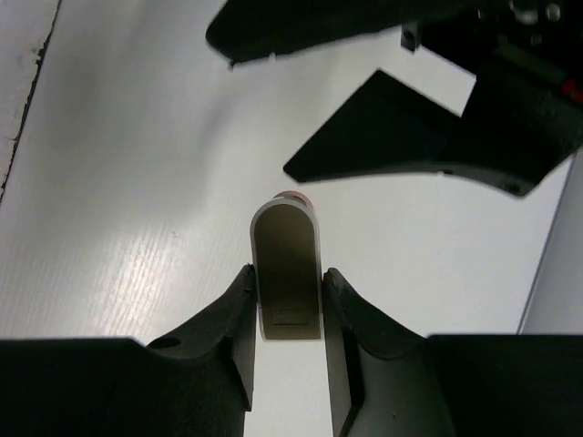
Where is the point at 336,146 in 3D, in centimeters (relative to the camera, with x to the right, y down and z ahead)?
(2.0, -3.9, 18.3)

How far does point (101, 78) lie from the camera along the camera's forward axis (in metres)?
0.28

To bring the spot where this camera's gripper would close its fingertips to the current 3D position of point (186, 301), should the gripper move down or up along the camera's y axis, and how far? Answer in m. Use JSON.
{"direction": "down", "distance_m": 0.053}

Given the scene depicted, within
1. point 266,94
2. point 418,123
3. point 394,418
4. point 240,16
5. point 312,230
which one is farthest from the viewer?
point 266,94

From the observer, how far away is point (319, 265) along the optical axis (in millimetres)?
139

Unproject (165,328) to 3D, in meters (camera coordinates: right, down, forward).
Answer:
(-0.123, 0.098, 0.330)

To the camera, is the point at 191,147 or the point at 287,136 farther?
the point at 287,136

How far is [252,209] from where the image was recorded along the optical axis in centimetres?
35.1

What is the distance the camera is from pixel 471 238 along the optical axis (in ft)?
1.65

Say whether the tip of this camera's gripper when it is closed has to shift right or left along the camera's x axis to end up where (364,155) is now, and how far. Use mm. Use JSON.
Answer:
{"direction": "right", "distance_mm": 36}

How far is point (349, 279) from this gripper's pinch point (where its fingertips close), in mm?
278

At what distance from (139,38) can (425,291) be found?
42.9cm

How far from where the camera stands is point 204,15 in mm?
305

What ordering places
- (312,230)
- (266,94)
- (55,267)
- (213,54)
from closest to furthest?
(312,230)
(55,267)
(213,54)
(266,94)

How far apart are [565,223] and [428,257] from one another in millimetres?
328

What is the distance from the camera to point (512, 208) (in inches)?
21.01

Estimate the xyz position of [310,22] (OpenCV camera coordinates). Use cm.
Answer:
(0.3, -5.0, 8.9)

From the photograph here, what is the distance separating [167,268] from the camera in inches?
12.72

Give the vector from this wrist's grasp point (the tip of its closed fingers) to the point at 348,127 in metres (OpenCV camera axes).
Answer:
(0.029, -0.070, 0.036)

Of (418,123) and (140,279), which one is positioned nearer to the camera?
(418,123)

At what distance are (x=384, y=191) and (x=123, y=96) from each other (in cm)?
28.4

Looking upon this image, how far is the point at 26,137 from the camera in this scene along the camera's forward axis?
26.3 cm

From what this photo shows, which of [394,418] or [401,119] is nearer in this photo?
[394,418]

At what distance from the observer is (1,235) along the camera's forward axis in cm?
26.5

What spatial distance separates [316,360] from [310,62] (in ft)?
1.06

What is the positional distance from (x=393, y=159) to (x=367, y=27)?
3.58 inches

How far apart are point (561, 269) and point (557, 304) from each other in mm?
59
